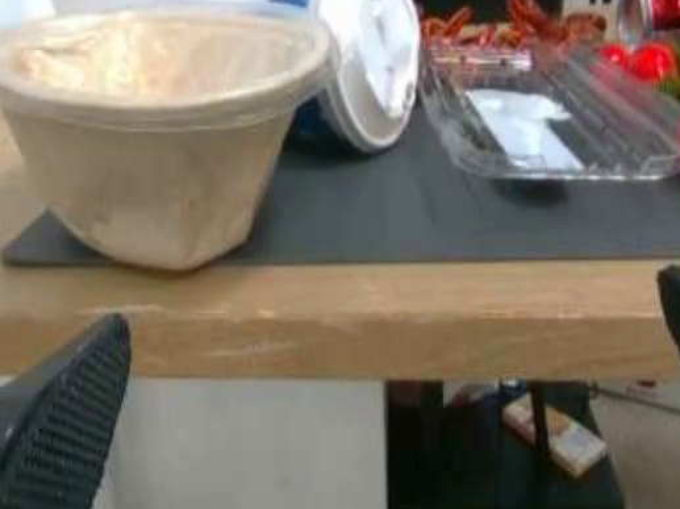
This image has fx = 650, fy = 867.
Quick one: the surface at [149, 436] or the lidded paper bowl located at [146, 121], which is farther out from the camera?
The surface at [149, 436] is more distant.
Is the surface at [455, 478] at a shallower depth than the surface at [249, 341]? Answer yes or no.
no
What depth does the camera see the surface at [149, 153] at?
I'd estimate 20.5 centimeters.
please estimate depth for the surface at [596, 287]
22.7 centimeters or so.
